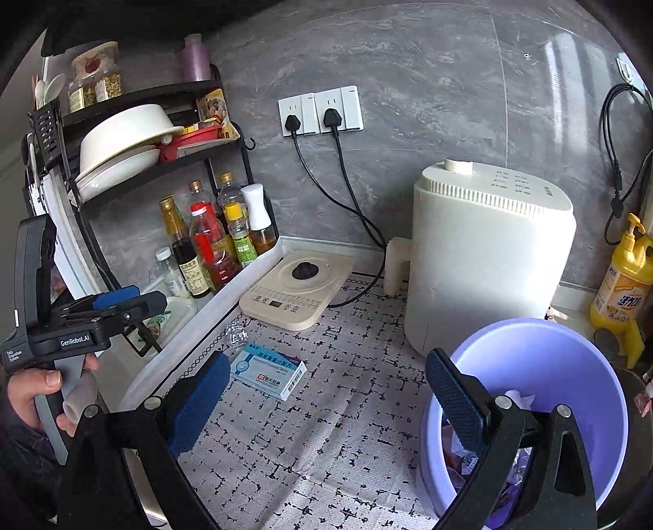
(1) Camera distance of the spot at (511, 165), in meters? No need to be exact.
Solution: Approx. 0.30 m.
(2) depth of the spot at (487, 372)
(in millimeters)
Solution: Approx. 191 mm.
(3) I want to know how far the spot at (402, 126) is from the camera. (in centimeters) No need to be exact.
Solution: Approx. 36 cm.
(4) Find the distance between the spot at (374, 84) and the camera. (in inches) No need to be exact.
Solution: Approx. 13 in.
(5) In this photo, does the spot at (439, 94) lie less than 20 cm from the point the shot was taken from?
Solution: No.
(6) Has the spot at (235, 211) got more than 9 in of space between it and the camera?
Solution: Yes.
